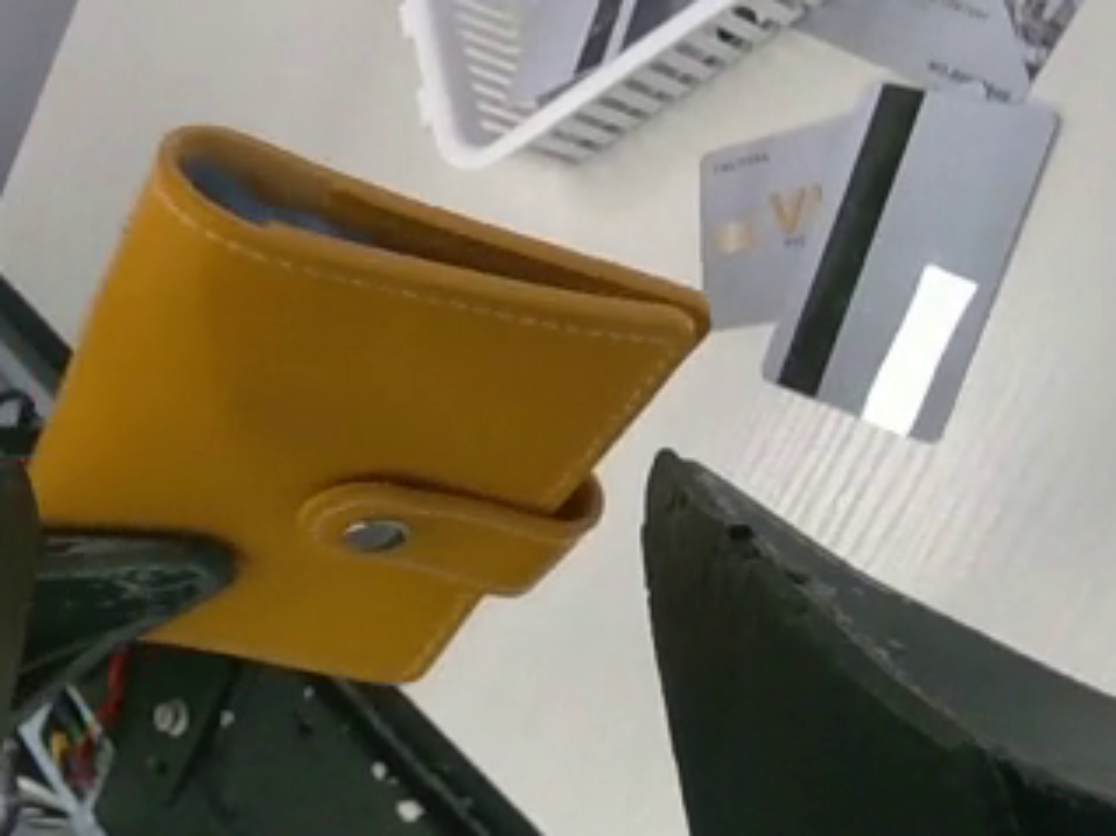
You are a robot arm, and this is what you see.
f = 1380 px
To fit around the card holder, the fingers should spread 7.8cm.
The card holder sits 17.4cm from the camera.
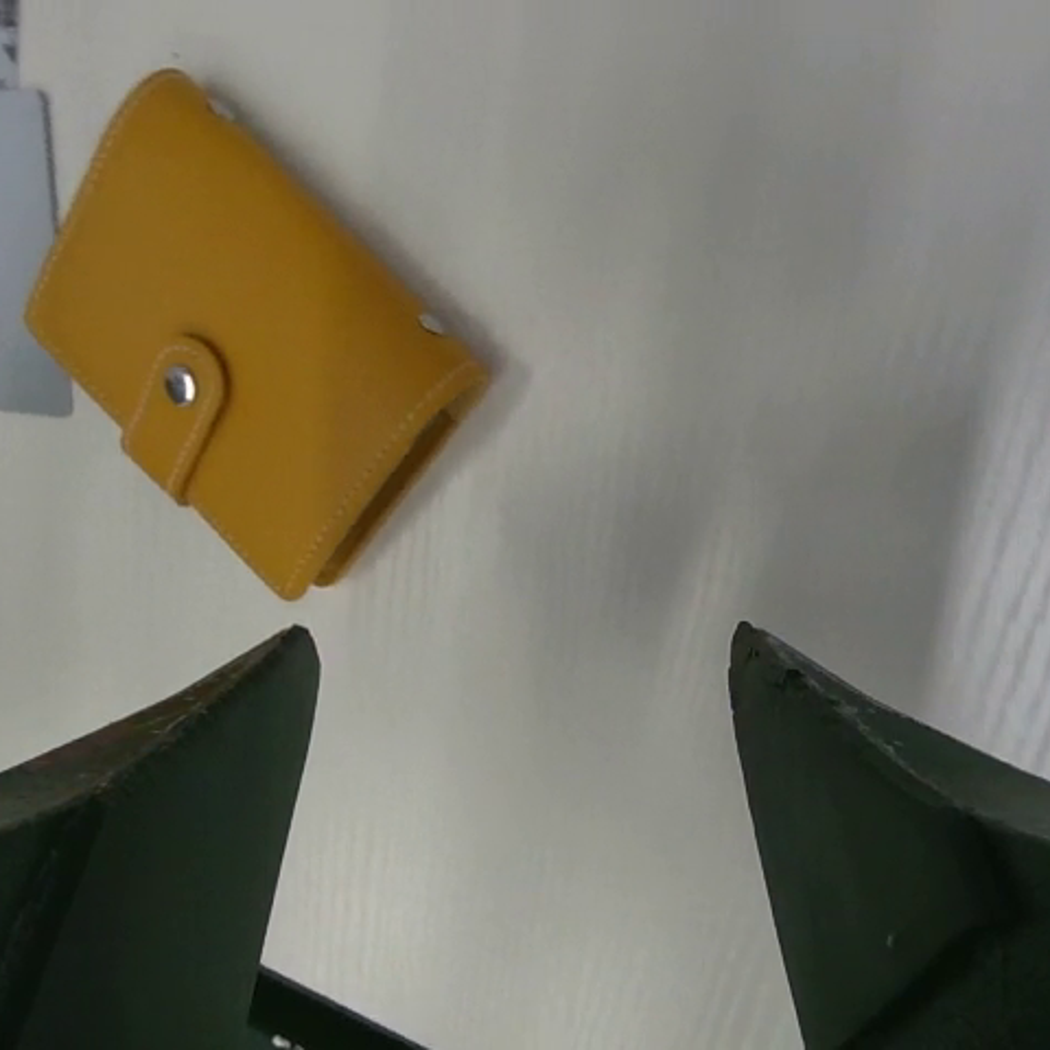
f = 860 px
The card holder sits 19.0cm from the camera.
